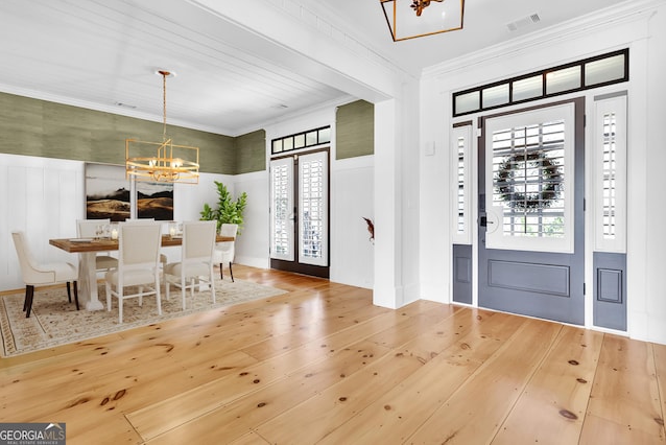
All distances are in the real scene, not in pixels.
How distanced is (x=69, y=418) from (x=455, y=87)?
15.5 feet

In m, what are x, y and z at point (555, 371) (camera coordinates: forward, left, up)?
(2.47, -1.63, -1.09)

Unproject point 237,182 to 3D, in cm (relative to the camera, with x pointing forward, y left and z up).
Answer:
(789, 223, 94)

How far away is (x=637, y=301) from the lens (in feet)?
10.2

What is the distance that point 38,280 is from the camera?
12.2 ft

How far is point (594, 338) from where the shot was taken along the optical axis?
312 cm

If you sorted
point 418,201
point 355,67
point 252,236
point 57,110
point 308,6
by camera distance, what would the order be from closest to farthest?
point 308,6, point 355,67, point 418,201, point 57,110, point 252,236

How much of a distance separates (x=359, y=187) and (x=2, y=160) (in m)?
5.38

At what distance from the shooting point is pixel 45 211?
5.39 meters

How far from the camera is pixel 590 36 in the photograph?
3323 mm

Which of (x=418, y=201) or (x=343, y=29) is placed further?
(x=418, y=201)

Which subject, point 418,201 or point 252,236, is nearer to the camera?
point 418,201

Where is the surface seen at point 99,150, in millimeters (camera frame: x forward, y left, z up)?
(5928, 4094, 1256)

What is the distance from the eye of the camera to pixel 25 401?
6.81 feet

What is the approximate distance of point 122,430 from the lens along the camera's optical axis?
5.88 feet

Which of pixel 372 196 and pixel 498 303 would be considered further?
pixel 372 196

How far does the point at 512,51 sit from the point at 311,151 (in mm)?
3483

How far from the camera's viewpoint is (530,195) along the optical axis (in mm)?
3669

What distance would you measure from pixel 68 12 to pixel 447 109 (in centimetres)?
418

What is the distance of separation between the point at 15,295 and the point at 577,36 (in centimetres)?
767

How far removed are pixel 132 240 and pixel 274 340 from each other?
1936 mm

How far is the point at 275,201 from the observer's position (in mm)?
7003

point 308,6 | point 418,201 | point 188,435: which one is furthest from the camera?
point 418,201
